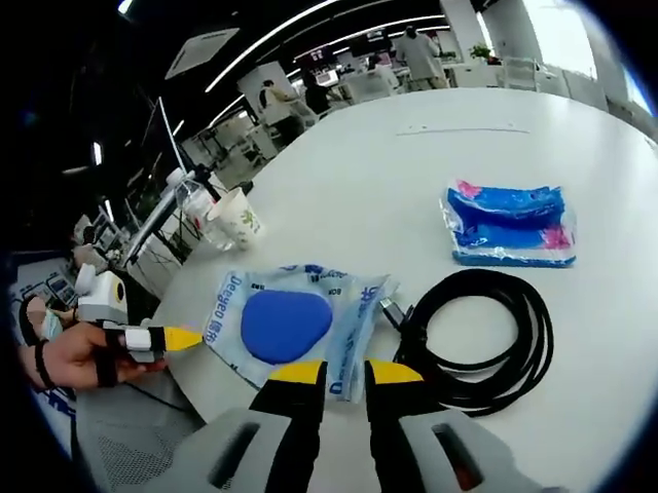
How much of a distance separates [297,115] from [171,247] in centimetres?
232.7

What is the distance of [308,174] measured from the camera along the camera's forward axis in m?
0.43

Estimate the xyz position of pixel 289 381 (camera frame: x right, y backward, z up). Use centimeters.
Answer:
(-2.1, -7.9, -5.2)

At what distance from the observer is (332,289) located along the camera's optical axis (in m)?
0.20

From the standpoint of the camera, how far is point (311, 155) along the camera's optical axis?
52.2 centimetres

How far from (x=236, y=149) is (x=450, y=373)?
15.742ft

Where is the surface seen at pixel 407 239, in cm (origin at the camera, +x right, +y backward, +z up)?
(6.7, -21.0, 1.8)

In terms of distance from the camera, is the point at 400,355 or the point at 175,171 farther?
the point at 175,171

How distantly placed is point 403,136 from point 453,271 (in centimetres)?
34.9

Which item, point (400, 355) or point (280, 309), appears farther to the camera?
point (280, 309)

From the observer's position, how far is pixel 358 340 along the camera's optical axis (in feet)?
0.48

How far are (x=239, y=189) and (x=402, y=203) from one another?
243mm

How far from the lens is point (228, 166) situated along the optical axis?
12.655ft

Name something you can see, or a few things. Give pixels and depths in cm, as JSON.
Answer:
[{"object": "round white table", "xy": [432, 175], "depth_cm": 26.5}]

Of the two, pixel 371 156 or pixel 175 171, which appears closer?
pixel 175 171

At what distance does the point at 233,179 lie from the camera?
3.74 m

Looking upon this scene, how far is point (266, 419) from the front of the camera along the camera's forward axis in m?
0.05

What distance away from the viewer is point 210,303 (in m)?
0.28
